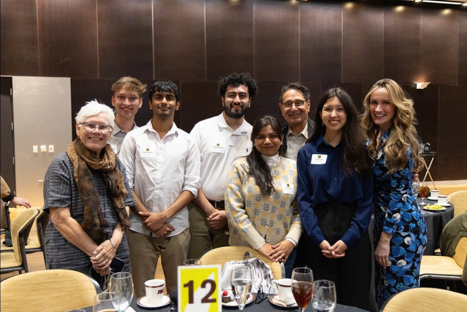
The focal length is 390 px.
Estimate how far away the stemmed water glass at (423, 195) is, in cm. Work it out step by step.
Opposite edges: (425, 182), (421, 205)
Actual size ≈ 25.8 cm
Size in pixels = √((425 − 421)² + (205 − 182)²) = 23 px
Depth = focal length × actual size / size in pixels = 390 × 25.8 / 23 = 437.5 cm
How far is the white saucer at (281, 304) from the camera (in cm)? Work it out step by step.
Opposite edges: (269, 296), (297, 307)
Actual size ≈ 12.2 cm
Size in pixels = √((297 − 269)² + (307 − 296)²) = 30 px
Depth = focal length × actual size / size in pixels = 390 × 12.2 / 30 = 158.6 cm
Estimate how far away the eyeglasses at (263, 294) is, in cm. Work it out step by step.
Opposite edges: (262, 287), (255, 303)
Actual size ≈ 7.8 cm
Size in pixels = √((262 − 255)² + (303 − 287)²) = 17 px
Depth = focal length × actual size / size in pixels = 390 × 7.8 / 17 = 178.9 cm
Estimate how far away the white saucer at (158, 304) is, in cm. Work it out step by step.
Opposite edges: (136, 302), (170, 301)
Actual size ≈ 14.1 cm
Size in pixels = √((170 − 136)² + (302 − 301)²) = 34 px
Depth = focal length × actual size / size in pixels = 390 × 14.1 / 34 = 161.7 cm
